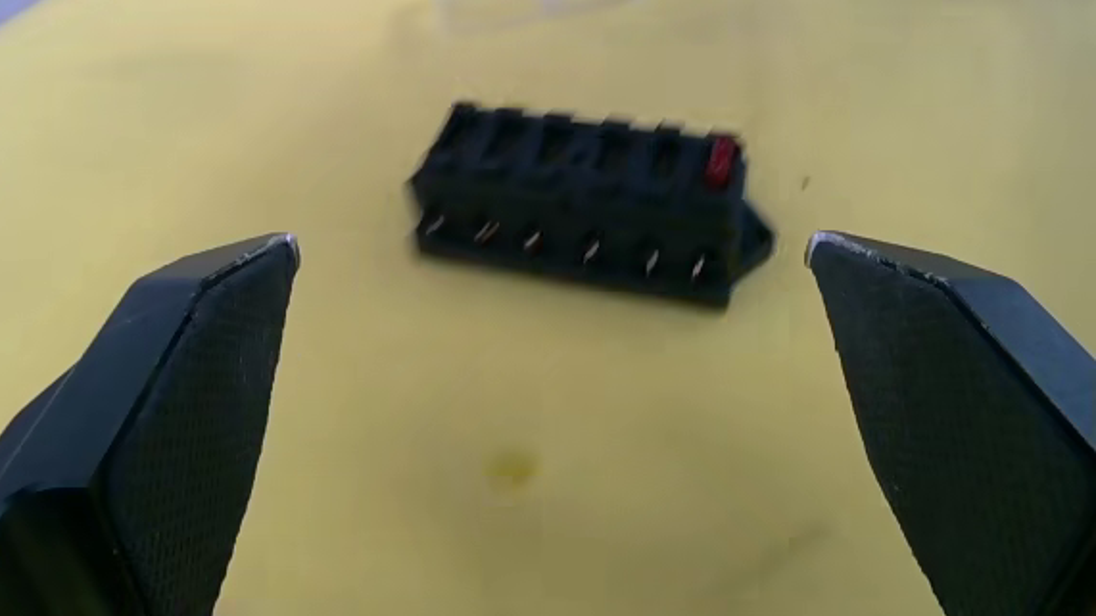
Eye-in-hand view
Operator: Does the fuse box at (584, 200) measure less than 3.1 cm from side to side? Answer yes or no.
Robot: no
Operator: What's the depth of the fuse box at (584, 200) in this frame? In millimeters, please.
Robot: I'd say 204 mm.
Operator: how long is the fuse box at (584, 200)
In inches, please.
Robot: Estimated 4.1 in.
